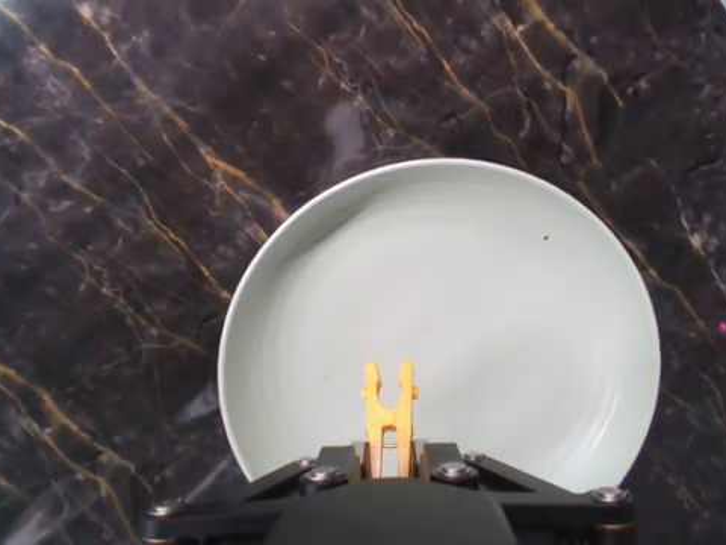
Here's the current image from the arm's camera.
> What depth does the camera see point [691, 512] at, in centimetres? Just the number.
34.9
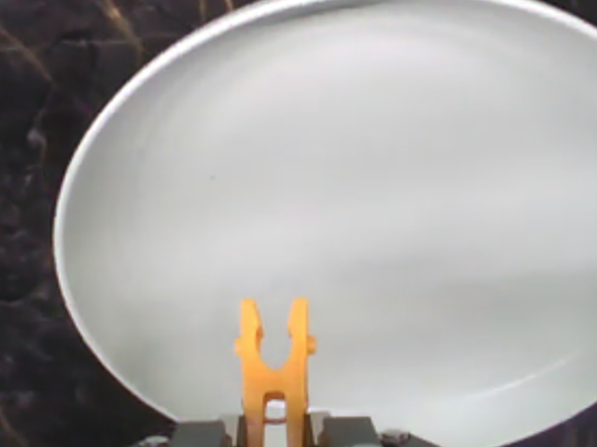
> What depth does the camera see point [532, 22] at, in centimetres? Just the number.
25.2
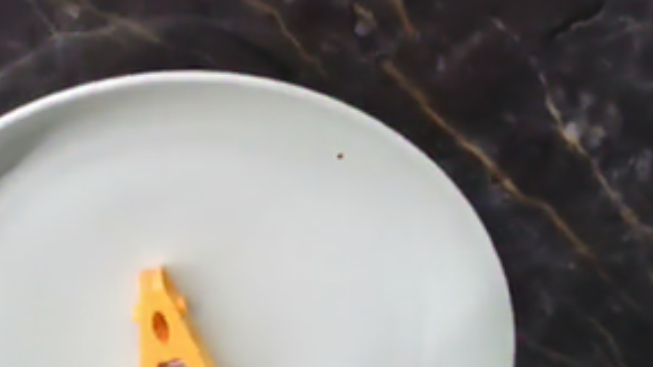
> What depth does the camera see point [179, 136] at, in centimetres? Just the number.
29.4
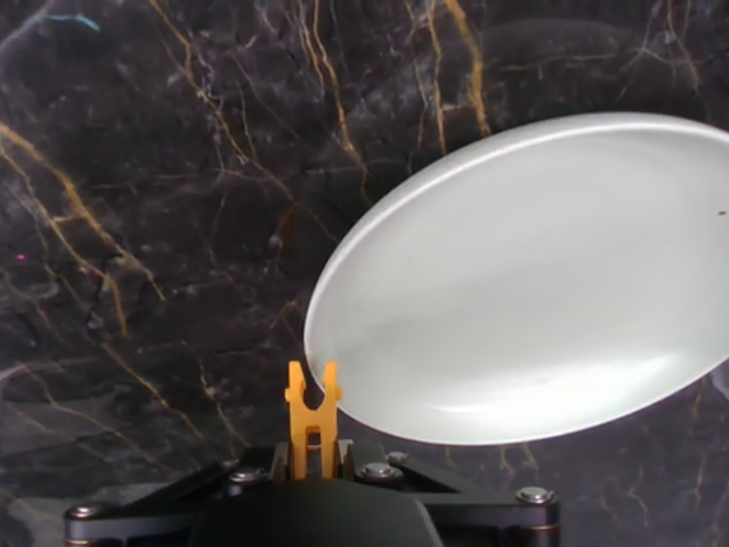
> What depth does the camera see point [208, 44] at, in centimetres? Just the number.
20.6
